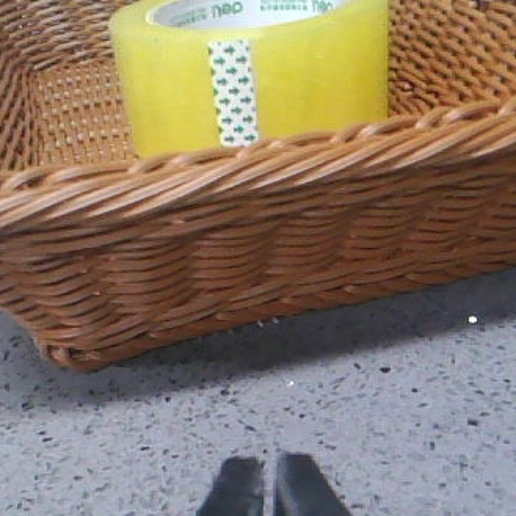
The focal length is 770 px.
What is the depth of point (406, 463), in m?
0.182
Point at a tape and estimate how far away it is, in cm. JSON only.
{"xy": [223, 66], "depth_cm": 25.4}
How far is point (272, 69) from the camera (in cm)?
26.0
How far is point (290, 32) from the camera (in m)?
0.260
